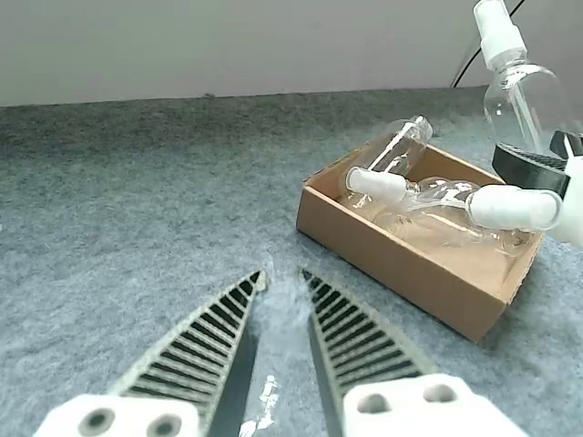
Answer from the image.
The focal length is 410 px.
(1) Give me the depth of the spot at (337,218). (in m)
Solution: 0.289
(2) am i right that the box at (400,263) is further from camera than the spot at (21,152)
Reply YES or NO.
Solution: NO
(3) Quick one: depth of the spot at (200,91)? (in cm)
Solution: 47.0
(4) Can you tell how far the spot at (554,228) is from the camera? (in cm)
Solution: 19.1
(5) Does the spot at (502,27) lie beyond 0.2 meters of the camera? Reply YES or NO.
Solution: YES
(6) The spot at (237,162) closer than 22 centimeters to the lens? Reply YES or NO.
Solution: NO
